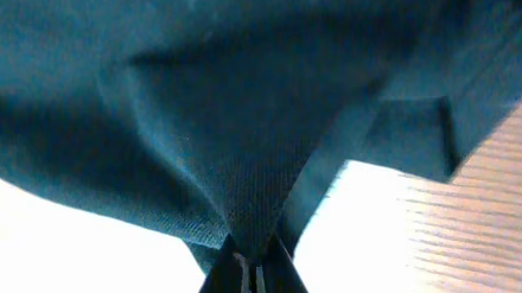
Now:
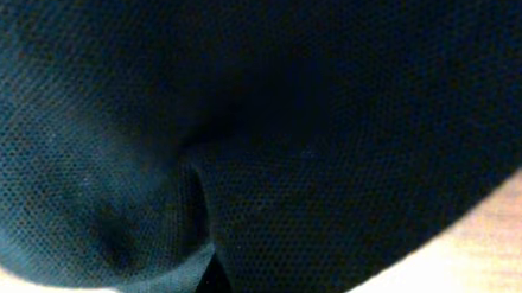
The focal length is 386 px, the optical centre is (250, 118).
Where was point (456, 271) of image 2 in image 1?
[340, 219]
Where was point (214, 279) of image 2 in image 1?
on the gripper
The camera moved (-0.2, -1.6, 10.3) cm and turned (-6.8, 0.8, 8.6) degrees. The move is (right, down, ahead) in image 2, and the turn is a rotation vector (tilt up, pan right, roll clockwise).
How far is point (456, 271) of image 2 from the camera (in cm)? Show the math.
Same point in image 1: (340, 219)
Lens distortion: small
Without the rotation = (340, 219) rotated by (6.8, -0.8, -8.6) degrees = (343, 158)
Disparity in x = 343 - 456 = -113 px
Pixels from centre = 343 - 250 = 93 px
Depth = (focal length × move right - pixels from centre × move ahead) / disparity = (386 × (-0.2) - 93 × 10.3) / (-113) = (-77.2 - 957.9) / (-113) = -1035.1 / (-113) = 9.2 cm
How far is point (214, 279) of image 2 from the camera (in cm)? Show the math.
Same point in image 1: it moves with the camera, so can't triangulate
Estimated depth ≈ 6.7 cm
